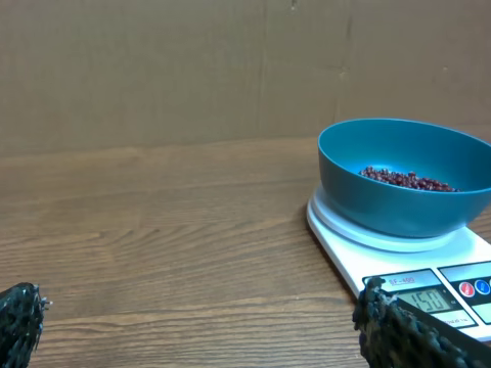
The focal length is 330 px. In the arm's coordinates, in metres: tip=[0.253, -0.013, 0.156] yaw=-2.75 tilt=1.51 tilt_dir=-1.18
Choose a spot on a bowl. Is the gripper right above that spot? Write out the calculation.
Bowl: pixel (412, 174)
Going straight down, the gripper lands: below the picture
Error right in the picture ≈ 0.245 m
Error up in the picture ≈ 0.283 m
Picture right, in the arm's axes = (cos(yaw), sin(yaw)) = (cos(-2.75), sin(-2.75)) = (-0.924, -0.382)
Picture up, in the arm's axes = (-sin(yaw), cos(yaw)) = (0.382, -0.924)
Move = error right × picture right + error up × picture up = 0.245 × (-0.924, -0.382) + 0.283 × (0.382, -0.924) = (-0.118, -0.355) m
Goal = tip + move = (0.253, -0.013) + (-0.118, -0.355) = (0.135, -0.368) m
Distance to move = √((-0.118)² + (-0.355)²) = 0.374 m
Lined up (within 0.02 m)? 0.374 ≥ 0.02, so no
